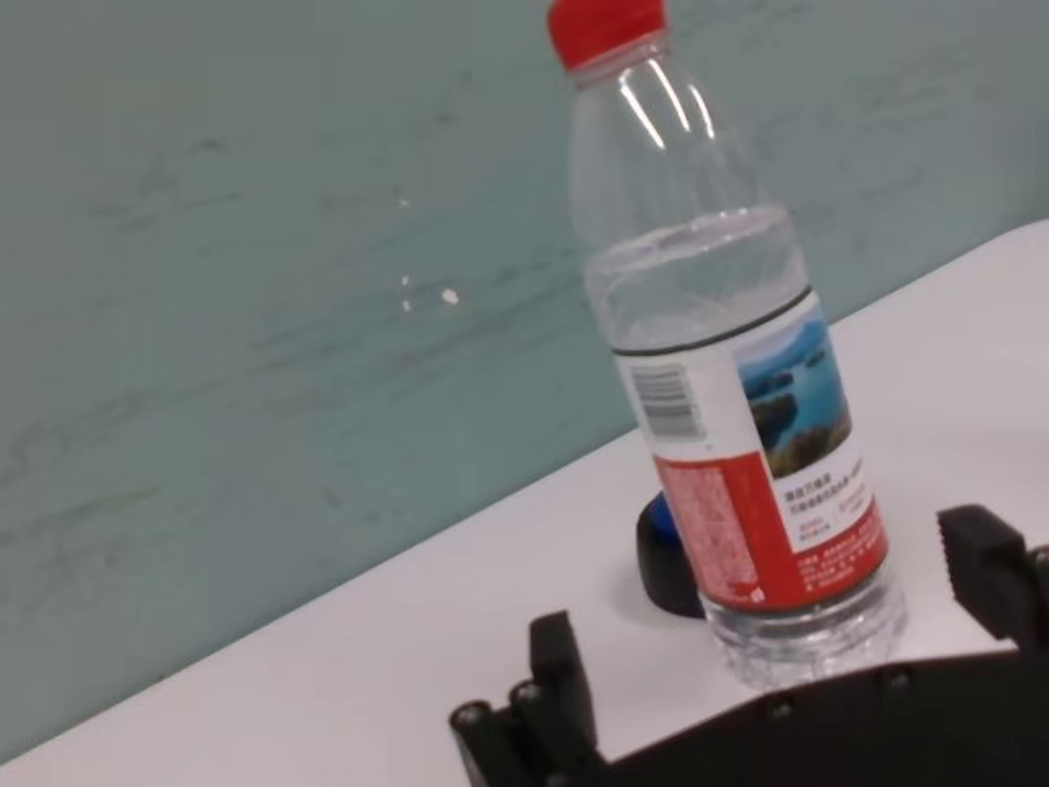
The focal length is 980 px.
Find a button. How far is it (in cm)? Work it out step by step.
Location: (659, 550)
Endpoints: (642, 511), (681, 616)
Apparent span = sqrt((681 - 642)^2 + (616 - 511)^2) = 112 px
True span ≈ 4.7 cm
Distance from the camera = focal length * true span / apparent span = 980 * 4.7 / 112 = 41.1 cm
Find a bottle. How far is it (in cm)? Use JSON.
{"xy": [733, 345], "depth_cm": 27.8}
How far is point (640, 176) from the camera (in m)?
0.278
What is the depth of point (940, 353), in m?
0.568
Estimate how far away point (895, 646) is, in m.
0.324
